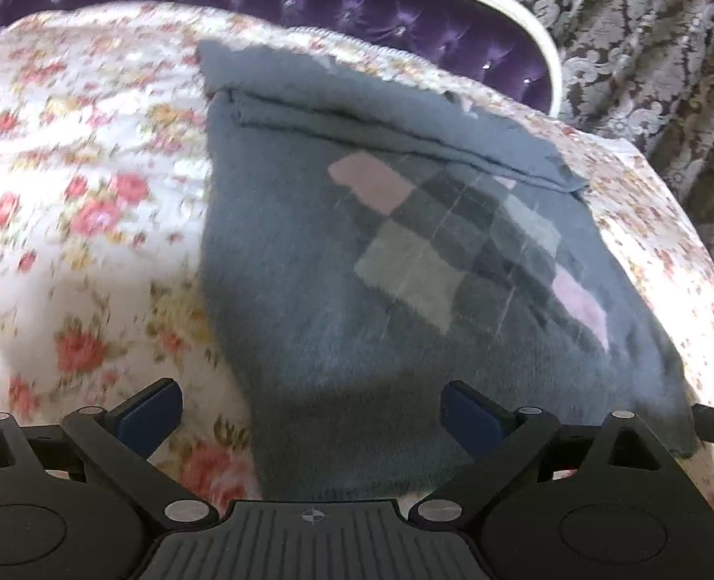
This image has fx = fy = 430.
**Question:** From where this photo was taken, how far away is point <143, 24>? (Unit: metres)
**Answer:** 0.42

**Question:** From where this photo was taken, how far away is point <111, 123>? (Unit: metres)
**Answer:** 0.24

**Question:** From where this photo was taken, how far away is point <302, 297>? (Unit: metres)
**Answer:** 0.18

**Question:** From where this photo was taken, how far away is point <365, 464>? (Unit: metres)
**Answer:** 0.14

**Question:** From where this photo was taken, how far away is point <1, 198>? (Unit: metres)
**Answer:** 0.18

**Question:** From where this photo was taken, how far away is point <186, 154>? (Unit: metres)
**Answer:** 0.25

